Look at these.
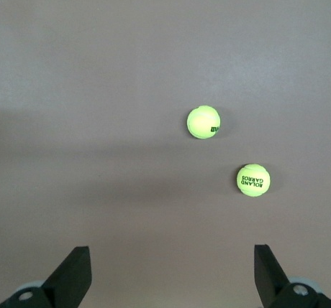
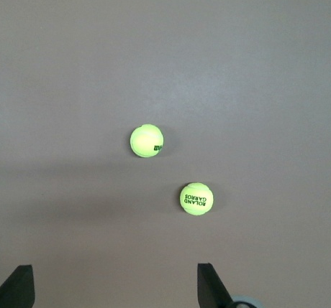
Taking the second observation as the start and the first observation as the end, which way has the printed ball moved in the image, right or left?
right
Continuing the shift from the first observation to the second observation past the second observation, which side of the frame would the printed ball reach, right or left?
left
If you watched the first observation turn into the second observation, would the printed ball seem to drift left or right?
left
